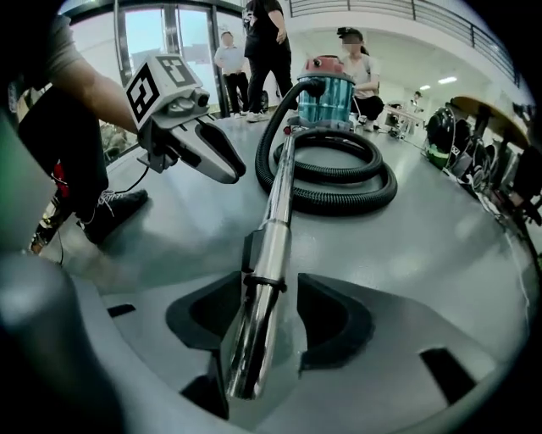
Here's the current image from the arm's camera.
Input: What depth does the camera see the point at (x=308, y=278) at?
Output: 0.082 m
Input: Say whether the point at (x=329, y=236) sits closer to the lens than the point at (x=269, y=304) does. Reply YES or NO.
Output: NO
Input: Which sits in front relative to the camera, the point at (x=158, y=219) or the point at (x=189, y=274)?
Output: the point at (x=189, y=274)
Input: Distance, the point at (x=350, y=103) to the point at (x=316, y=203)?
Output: 0.707 m
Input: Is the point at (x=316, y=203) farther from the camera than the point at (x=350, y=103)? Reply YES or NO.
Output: NO
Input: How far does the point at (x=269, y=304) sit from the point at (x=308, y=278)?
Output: 0.038 m
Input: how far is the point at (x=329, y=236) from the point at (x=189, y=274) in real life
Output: 0.248 m
